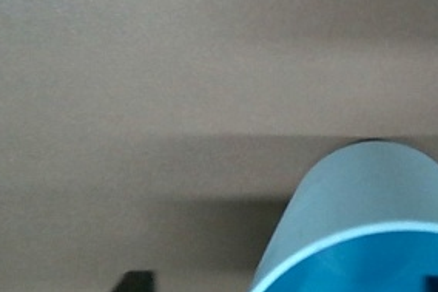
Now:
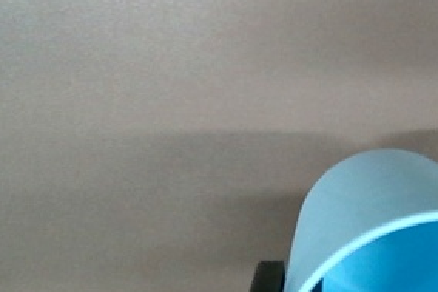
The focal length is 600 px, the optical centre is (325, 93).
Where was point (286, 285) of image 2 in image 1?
on the gripper
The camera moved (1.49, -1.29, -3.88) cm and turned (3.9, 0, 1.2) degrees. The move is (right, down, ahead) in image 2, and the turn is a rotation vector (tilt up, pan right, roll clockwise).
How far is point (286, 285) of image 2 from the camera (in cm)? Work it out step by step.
Same point in image 1: it moves with the camera, so can't triangulate
Estimated depth ~ 14.5 cm
